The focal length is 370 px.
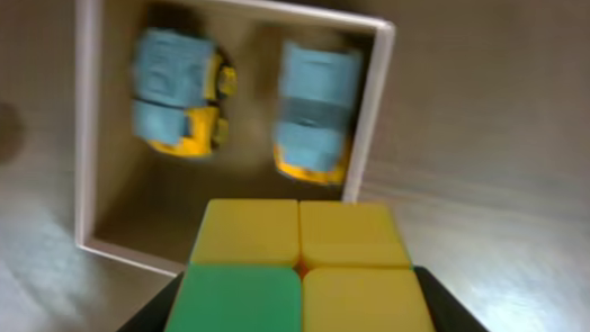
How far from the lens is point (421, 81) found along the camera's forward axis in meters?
0.290

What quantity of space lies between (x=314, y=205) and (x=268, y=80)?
0.230 m

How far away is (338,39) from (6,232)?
42.8 centimetres

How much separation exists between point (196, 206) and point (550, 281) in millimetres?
317

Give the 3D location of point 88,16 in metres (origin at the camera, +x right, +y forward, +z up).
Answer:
(-0.132, 0.227, 0.096)

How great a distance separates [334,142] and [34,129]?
327 mm

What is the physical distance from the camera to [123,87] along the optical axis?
27.3 cm

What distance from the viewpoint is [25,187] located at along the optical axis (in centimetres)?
39.4

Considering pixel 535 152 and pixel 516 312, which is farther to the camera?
pixel 516 312

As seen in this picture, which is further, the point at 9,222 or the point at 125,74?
the point at 9,222

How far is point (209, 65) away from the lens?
0.276 metres

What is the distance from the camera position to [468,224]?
0.310 metres

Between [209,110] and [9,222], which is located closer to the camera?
[209,110]

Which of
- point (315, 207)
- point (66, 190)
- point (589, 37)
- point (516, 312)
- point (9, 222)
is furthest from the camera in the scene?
point (9, 222)

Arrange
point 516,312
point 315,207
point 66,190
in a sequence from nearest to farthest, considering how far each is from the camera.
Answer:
point 315,207 < point 516,312 < point 66,190

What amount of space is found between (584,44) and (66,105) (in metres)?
0.450

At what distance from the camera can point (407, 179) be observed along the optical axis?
31.1cm

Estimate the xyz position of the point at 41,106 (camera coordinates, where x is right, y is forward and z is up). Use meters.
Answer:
(-0.260, 0.365, 0.061)

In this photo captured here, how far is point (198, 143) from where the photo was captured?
290 millimetres

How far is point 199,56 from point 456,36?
195 mm

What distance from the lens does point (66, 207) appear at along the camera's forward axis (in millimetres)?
389

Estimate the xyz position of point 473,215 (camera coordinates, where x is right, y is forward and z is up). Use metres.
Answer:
(0.149, 0.308, -0.041)

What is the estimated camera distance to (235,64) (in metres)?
0.314
